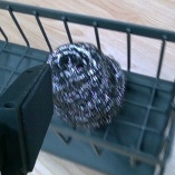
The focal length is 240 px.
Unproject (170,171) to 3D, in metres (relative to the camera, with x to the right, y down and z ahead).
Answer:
(0.075, 0.075, 0.218)

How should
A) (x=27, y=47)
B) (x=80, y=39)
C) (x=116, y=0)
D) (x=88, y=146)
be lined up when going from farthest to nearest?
(x=116, y=0) → (x=80, y=39) → (x=27, y=47) → (x=88, y=146)

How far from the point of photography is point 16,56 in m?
0.264

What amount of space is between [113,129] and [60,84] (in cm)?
7.3

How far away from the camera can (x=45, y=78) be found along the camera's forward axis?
0.095 m

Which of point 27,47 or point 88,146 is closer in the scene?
point 88,146

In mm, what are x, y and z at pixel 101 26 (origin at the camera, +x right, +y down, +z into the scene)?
(11, -48, 185)

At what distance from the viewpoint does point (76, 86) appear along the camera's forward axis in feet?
0.537

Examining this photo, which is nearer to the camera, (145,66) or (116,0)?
(145,66)

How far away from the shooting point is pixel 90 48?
0.175m

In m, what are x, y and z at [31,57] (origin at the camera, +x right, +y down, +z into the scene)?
(-0.058, -0.032, 0.258)

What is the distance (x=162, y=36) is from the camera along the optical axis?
171mm

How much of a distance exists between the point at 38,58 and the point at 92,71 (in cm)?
11.0

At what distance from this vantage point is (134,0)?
1.085 ft

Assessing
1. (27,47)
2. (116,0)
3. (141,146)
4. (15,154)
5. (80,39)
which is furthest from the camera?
(116,0)

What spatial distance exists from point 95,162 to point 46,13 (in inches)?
5.31

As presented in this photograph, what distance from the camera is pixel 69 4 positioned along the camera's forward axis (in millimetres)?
345

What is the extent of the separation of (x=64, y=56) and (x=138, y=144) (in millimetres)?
95

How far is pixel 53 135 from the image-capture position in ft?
0.772

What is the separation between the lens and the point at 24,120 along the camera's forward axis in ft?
0.240

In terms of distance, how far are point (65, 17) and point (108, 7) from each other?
0.156 meters

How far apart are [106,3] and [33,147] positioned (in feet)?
0.960
